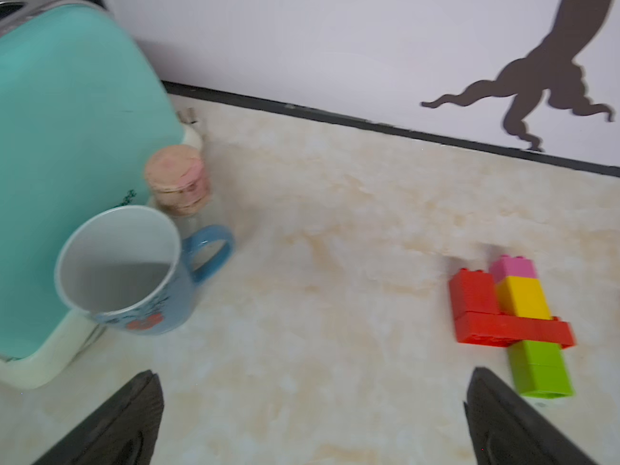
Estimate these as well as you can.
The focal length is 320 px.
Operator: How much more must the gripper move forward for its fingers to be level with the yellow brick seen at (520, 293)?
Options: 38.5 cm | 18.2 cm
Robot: 18.2 cm
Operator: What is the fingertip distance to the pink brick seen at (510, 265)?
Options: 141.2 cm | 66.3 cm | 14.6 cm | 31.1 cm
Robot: 31.1 cm
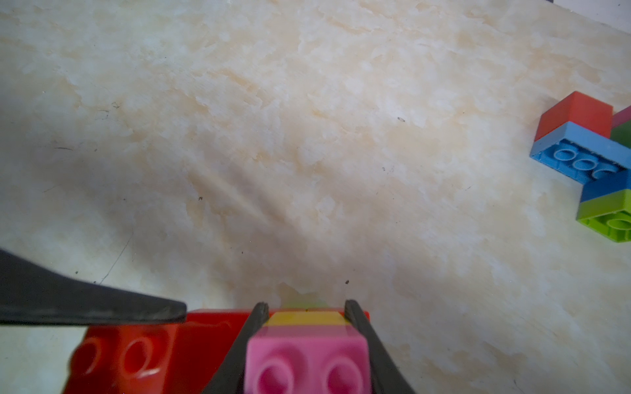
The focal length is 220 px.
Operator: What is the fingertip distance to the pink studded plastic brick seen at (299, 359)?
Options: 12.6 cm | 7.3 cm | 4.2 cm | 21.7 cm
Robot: 4.2 cm
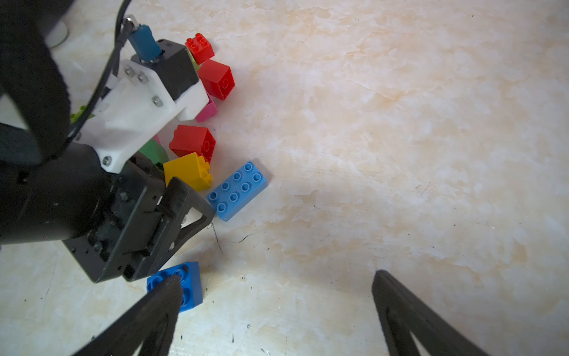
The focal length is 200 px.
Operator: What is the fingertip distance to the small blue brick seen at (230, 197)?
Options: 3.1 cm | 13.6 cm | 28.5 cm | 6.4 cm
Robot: 13.6 cm
